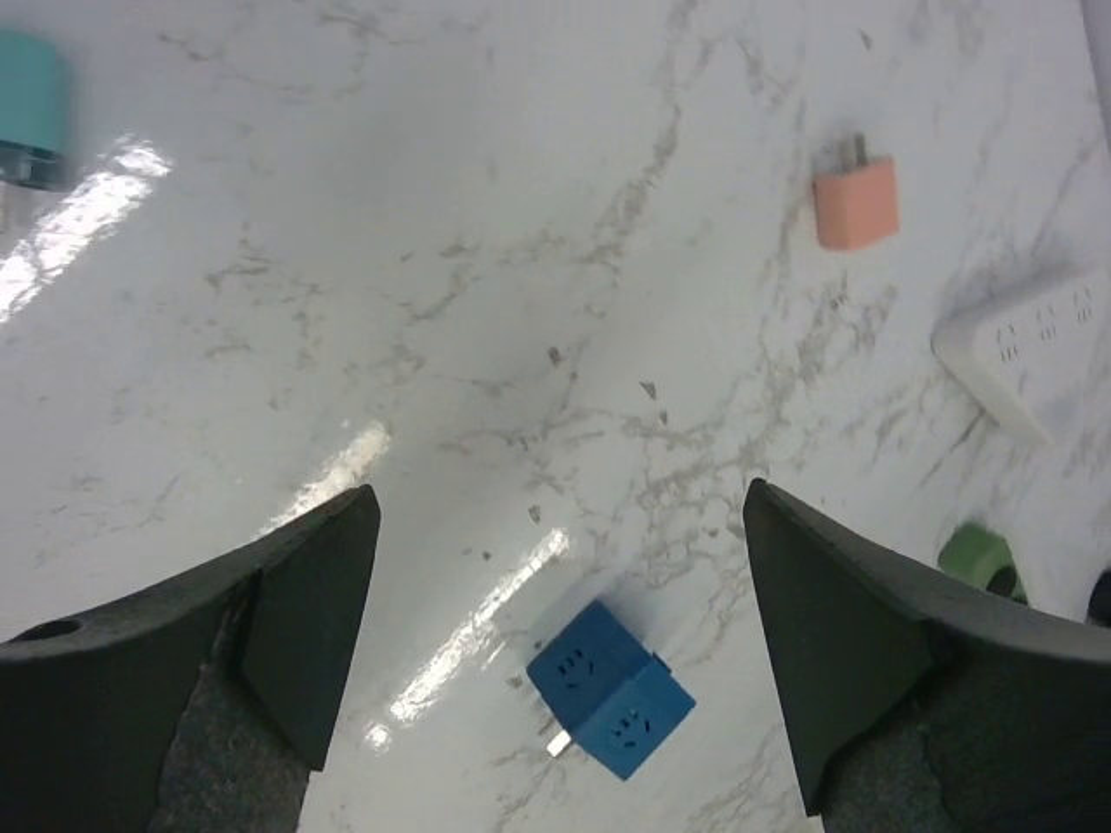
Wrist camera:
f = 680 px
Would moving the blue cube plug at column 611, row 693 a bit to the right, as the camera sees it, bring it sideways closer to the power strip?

Yes.

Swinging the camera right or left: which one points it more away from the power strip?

Left.

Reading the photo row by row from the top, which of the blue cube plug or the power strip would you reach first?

The power strip.

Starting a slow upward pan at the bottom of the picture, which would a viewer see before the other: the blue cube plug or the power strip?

The blue cube plug.

